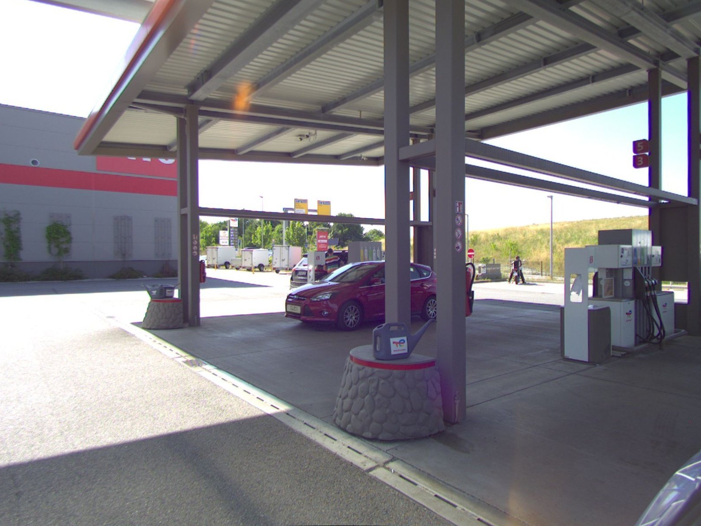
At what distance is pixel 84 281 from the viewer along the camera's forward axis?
24.4 metres

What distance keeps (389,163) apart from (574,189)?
397 cm

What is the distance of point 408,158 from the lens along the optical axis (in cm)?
457

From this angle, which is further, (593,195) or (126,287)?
(126,287)

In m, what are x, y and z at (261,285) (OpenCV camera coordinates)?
(-4.86, 1.16, 23.79)

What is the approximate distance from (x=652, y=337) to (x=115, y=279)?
26.2m

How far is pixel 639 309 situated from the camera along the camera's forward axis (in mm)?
7349

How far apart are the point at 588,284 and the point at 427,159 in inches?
137

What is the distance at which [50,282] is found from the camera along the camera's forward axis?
23.5 metres

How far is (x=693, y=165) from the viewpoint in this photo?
9.11 m

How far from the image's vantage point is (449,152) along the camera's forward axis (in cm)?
397

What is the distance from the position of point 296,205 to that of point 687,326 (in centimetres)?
5561

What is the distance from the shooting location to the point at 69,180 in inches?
972

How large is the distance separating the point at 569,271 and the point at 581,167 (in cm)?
163

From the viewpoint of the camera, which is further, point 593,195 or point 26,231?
point 26,231

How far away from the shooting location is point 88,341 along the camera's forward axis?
7680mm

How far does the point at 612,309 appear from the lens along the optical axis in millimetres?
6933

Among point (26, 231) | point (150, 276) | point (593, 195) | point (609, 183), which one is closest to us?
point (609, 183)

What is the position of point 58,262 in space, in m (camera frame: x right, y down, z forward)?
(-16.60, -0.03, 24.32)

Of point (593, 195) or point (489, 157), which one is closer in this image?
point (489, 157)

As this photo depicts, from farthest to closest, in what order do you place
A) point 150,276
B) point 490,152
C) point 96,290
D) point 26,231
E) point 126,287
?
point 150,276, point 26,231, point 126,287, point 96,290, point 490,152

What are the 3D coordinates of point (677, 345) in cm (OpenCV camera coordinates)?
(576, 140, 780)

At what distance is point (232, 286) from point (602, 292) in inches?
682
